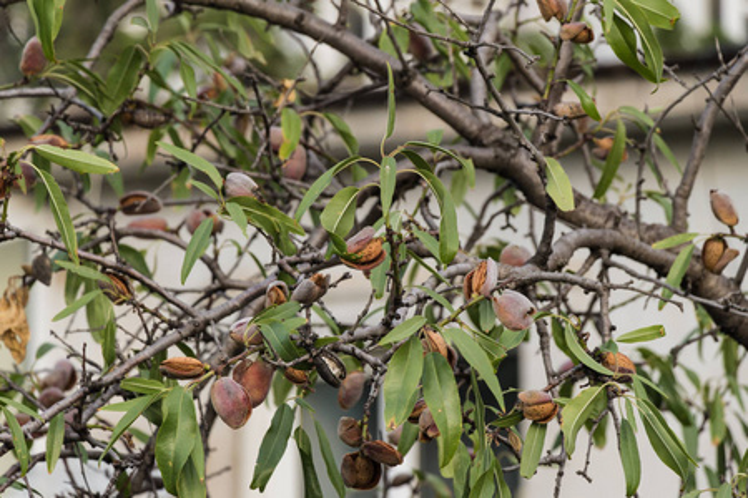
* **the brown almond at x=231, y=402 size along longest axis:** 3.6 centimeters.
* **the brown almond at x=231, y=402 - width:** 2.5 centimeters.
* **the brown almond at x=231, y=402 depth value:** 107.5 centimeters.
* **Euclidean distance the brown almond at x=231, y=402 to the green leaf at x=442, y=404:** 15.7 centimeters.
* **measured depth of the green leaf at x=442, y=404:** 101.6 centimeters.
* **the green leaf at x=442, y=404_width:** 2.1 centimeters.
